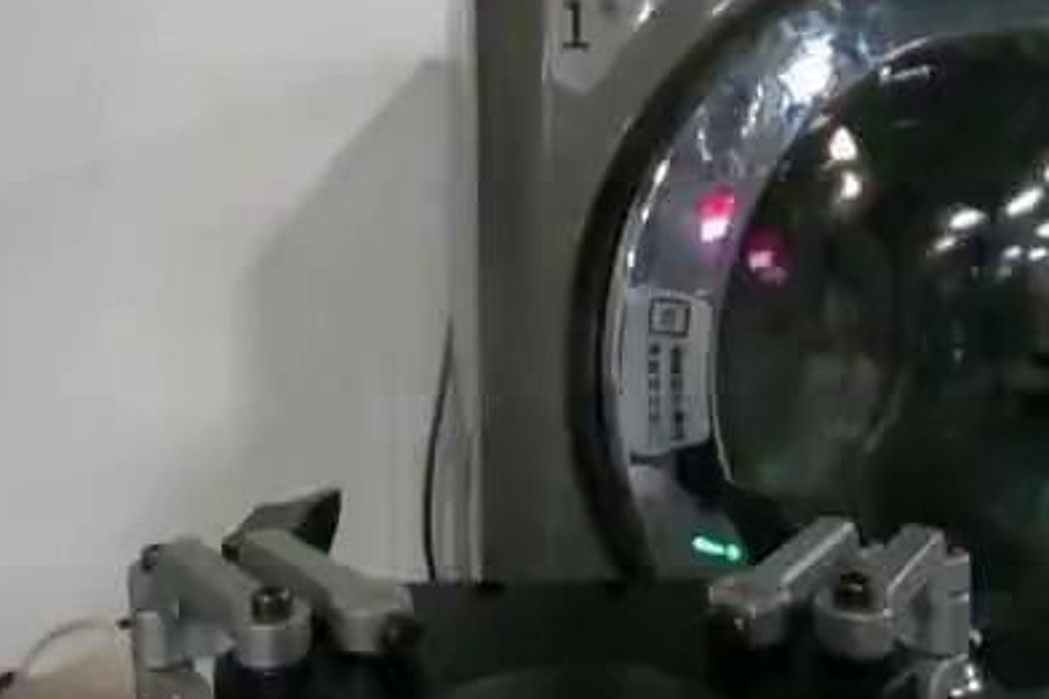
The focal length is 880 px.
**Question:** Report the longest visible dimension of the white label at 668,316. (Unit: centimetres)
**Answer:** Around 10.1 centimetres

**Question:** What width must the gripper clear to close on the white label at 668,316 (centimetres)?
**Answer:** Around 5.2 centimetres

